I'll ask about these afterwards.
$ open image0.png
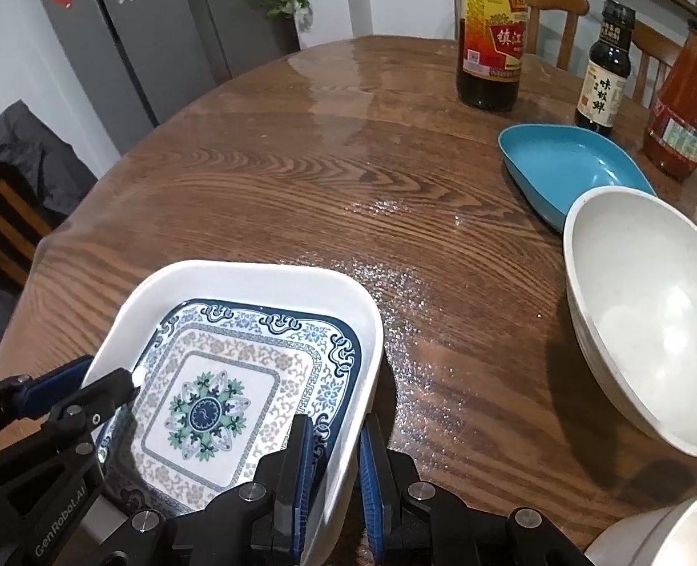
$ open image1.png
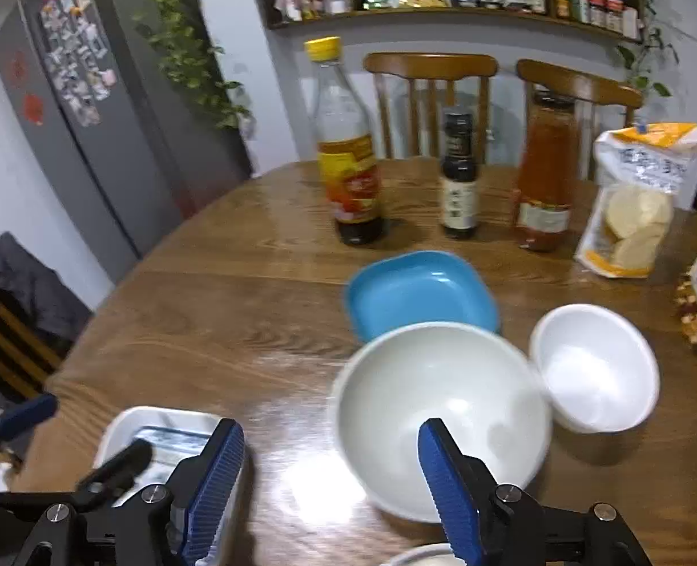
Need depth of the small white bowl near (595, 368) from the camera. 25.1 cm
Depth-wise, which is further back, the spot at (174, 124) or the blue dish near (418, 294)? The spot at (174, 124)
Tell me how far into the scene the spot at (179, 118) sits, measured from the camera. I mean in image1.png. 106.8 cm
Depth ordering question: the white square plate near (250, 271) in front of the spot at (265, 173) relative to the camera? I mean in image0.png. Yes
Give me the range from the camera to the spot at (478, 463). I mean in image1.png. 8.4 cm
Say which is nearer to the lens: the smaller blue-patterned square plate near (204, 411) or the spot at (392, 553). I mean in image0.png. The spot at (392, 553)
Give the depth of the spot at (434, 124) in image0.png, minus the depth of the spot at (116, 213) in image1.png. -96.4 cm
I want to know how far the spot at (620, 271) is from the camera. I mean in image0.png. 15.6 cm
